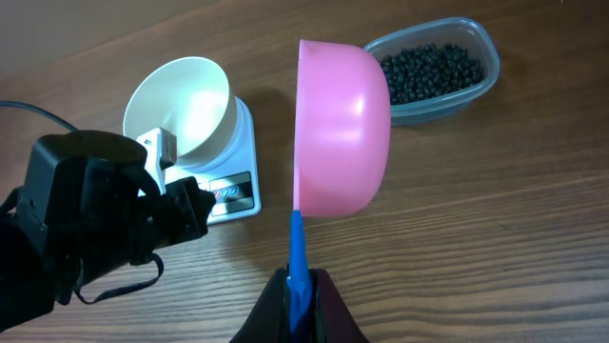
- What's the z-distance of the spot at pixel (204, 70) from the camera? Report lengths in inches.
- 18.0 inches
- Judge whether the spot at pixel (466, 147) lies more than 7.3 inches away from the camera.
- yes
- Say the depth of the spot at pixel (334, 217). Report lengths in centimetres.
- 41.6 centimetres
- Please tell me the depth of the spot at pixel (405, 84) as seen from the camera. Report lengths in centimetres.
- 39.8 centimetres
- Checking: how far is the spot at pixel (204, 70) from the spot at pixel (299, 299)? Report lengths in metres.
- 0.444 metres
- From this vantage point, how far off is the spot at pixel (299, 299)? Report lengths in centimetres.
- 7.7 centimetres
